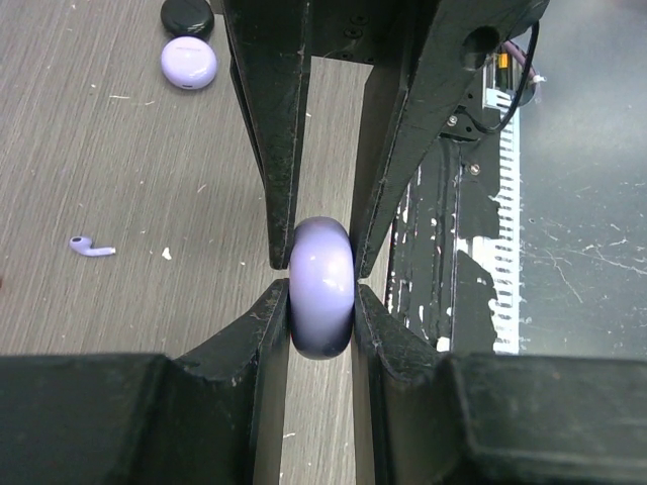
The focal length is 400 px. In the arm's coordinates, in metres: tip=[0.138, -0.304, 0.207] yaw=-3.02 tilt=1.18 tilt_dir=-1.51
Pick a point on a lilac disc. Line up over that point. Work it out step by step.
Lilac disc: pixel (321, 275)
Where the gripper would land: (317, 289)
Offset right in the picture ≈ -0.003 m
Offset up in the picture ≈ -0.002 m
Picture right, in the arm's axes = (cos(yaw), sin(yaw)) = (cos(-3.02), sin(-3.02)) = (-0.993, -0.121)
Picture up, in the arm's axes = (-sin(yaw), cos(yaw)) = (0.121, -0.993)
Move = offset right × picture right + offset up × picture up = -0.003 × (-0.993, -0.121) + (-0.002) × (0.121, -0.993) = (0.003, 0.002) m
Target = tip + move = (0.138, -0.304) + (0.003, 0.002) = (0.141, -0.302) m
Length of the move = √(0.003² + 0.002²) = 0.004 m
Lined up already (within 0.02 m)? 0.004 < 0.02, so yes
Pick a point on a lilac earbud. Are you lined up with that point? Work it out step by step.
Lilac earbud: pixel (79, 243)
Where the gripper would land: (317, 289)
Offset right in the picture ≈ -0.164 m
Offset up in the picture ≈ 0.060 m
Picture right, in the arm's axes = (cos(yaw), sin(yaw)) = (cos(-3.02), sin(-3.02)) = (-0.993, -0.121)
Picture up, in the arm's axes = (-sin(yaw), cos(yaw)) = (0.121, -0.993)
Move = offset right × picture right + offset up × picture up = -0.164 × (-0.993, -0.121) + 0.060 × (0.121, -0.993) = (0.170, -0.040) m
Target = tip + move = (0.138, -0.304) + (0.170, -0.040) = (0.308, -0.344) m
Length of the move = √(0.170² + (-0.040)²) = 0.175 m
Lined up (within 0.02 m)? 0.175 ≥ 0.02, so no
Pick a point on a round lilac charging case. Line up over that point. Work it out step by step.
Round lilac charging case: pixel (189, 65)
Where the gripper would land: (317, 289)
Offset right in the picture ≈ -0.096 m
Offset up in the picture ≈ 0.228 m
Picture right, in the arm's axes = (cos(yaw), sin(yaw)) = (cos(-3.02), sin(-3.02)) = (-0.993, -0.121)
Picture up, in the arm's axes = (-sin(yaw), cos(yaw)) = (0.121, -0.993)
Move = offset right × picture right + offset up × picture up = -0.096 × (-0.993, -0.121) + 0.228 × (0.121, -0.993) = (0.123, -0.215) m
Target = tip + move = (0.138, -0.304) + (0.123, -0.215) = (0.261, -0.519) m
Length of the move = √(0.123² + (-0.215)²) = 0.248 m
Lined up already (within 0.02 m)? 0.248 ≥ 0.02, so no
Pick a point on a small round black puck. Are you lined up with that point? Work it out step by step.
Small round black puck: pixel (185, 17)
Where the gripper would land: (317, 289)
Offset right in the picture ≈ -0.105 m
Offset up in the picture ≈ 0.280 m
Picture right, in the arm's axes = (cos(yaw), sin(yaw)) = (cos(-3.02), sin(-3.02)) = (-0.993, -0.121)
Picture up, in the arm's axes = (-sin(yaw), cos(yaw)) = (0.121, -0.993)
Move = offset right × picture right + offset up × picture up = -0.105 × (-0.993, -0.121) + 0.280 × (0.121, -0.993) = (0.138, -0.265) m
Target = tip + move = (0.138, -0.304) + (0.138, -0.265) = (0.276, -0.569) m
Length of the move = √(0.138² + (-0.265)²) = 0.299 m
Lined up (within 0.02 m)? 0.299 ≥ 0.02, so no
